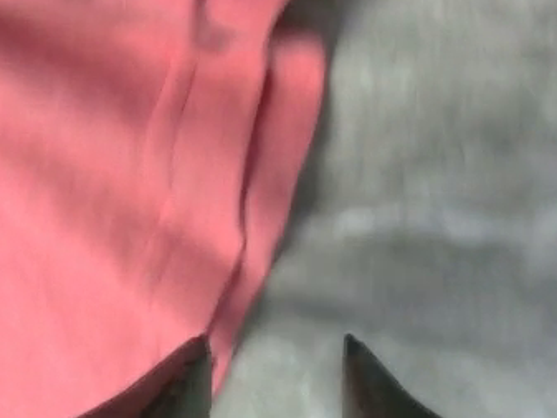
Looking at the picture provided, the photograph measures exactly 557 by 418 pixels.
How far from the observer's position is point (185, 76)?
13.5cm

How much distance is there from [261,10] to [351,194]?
0.042m

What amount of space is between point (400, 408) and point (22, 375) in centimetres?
14.7

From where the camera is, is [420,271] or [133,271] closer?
[420,271]

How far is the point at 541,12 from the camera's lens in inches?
4.41

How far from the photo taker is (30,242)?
0.172 m

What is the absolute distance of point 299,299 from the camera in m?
0.158

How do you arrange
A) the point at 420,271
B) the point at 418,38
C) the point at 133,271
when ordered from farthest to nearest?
1. the point at 133,271
2. the point at 420,271
3. the point at 418,38

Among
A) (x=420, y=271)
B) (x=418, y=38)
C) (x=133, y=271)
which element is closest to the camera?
(x=418, y=38)

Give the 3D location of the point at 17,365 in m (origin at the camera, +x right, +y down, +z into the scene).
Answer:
(-0.082, 0.049, 0.201)

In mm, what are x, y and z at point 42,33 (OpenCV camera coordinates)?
(-49, -36, 139)

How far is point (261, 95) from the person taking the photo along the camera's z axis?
0.433 ft

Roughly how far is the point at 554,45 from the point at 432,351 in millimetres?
76

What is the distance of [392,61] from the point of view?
12.3 cm

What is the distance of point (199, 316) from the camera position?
169mm

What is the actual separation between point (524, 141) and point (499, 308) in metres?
0.041

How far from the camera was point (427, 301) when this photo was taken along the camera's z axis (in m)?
0.149

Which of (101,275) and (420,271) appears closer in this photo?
(420,271)

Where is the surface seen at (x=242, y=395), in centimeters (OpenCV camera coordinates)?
(-1.0, 5.3, 18.2)

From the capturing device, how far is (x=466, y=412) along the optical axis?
0.163 metres

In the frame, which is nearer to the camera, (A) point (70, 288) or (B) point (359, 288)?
(B) point (359, 288)

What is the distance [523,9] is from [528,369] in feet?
0.275
